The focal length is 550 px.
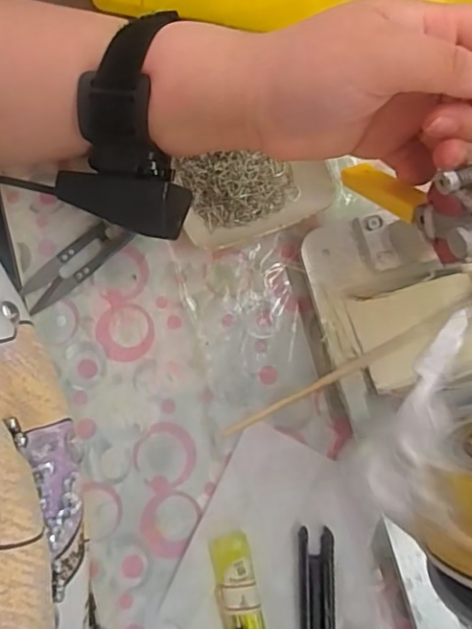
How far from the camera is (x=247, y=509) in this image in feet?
1.116

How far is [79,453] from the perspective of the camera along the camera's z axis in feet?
0.949

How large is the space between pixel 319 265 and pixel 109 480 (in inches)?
6.72

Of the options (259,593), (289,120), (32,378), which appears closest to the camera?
(289,120)

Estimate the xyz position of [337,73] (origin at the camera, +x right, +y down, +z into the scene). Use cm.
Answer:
(3.9, -9.2, 20.3)

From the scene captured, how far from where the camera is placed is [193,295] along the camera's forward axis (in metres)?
0.341

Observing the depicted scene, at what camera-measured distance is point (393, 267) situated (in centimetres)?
32.6

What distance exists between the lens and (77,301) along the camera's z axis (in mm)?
330

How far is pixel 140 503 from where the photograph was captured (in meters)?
0.335

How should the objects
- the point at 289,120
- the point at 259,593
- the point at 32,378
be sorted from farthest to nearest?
the point at 259,593 > the point at 32,378 > the point at 289,120

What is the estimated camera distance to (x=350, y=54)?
0.654 feet

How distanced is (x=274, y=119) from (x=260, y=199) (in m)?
0.110

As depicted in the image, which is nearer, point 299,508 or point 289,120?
point 289,120

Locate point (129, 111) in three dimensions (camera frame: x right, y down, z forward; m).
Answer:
(-0.049, -0.094, 0.239)

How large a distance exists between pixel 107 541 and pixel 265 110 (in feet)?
0.812

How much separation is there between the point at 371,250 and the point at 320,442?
114 millimetres

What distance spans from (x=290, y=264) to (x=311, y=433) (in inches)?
3.85

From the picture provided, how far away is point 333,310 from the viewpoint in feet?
1.081

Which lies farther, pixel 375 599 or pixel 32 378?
pixel 375 599

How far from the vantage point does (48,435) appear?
10.83 inches

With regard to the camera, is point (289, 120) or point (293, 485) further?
point (293, 485)

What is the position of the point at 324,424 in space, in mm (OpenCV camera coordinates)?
(49, 59, 350)

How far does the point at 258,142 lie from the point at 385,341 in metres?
0.139
